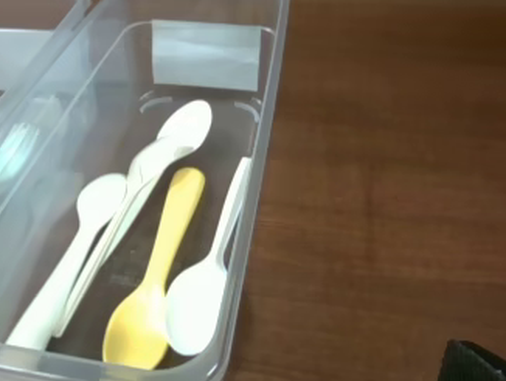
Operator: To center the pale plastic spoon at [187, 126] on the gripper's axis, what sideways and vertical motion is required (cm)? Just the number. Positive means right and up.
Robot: [-0.8, -5.3]
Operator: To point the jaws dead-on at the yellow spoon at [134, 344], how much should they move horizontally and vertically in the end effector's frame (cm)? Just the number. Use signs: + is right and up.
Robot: [-3.1, -11.1]
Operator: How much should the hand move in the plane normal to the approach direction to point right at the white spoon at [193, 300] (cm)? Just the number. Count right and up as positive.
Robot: [-0.2, -10.2]
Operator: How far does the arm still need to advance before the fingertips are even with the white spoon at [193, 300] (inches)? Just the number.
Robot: 5.8
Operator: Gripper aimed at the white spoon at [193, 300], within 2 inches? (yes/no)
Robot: no
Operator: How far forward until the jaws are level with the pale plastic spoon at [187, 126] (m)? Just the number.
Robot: 0.291
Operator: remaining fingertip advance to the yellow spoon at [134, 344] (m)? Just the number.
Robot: 0.123
